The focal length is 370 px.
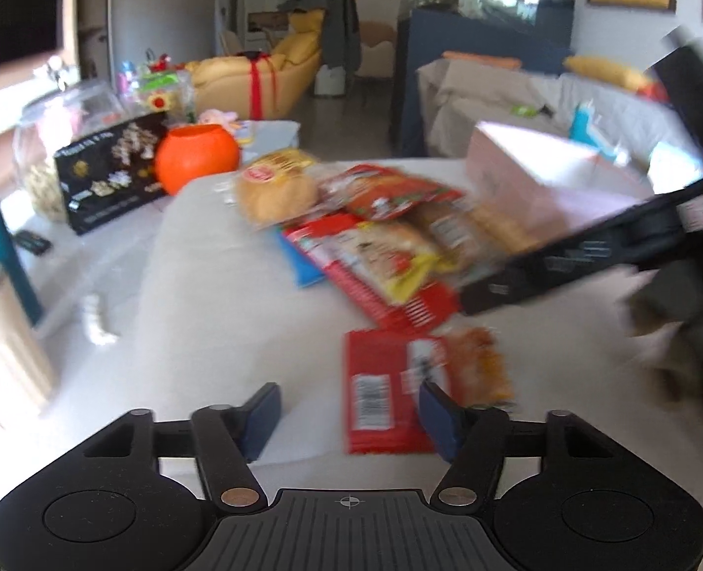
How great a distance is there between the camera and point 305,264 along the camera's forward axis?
245mm

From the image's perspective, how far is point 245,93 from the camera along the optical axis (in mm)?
1546

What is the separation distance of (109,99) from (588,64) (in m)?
1.807

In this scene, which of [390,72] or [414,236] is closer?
[414,236]

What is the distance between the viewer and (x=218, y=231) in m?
0.298

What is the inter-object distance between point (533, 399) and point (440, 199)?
0.167 metres

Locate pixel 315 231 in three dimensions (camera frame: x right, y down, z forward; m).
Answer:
(-0.022, -0.033, 0.224)

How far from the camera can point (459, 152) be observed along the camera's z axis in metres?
1.397

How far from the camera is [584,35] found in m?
1.406

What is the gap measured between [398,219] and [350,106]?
3481 millimetres

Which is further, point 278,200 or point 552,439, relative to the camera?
point 278,200

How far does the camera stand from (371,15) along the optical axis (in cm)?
395.4

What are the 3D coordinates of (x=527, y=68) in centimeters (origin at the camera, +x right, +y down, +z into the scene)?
(94.8, -118.3, 157.9)

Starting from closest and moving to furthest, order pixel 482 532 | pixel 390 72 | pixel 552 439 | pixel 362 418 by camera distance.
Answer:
pixel 482 532 → pixel 552 439 → pixel 362 418 → pixel 390 72

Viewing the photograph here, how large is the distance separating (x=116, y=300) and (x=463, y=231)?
15.78 inches

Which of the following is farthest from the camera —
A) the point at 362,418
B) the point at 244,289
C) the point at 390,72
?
the point at 390,72

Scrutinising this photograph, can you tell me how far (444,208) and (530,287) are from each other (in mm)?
141

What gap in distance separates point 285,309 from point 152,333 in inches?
3.42

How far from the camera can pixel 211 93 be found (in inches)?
58.00

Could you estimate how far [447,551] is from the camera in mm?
45

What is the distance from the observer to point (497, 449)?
0.074 m

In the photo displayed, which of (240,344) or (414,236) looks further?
(414,236)

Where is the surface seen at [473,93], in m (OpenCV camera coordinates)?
(0.570, -0.909, 1.507)
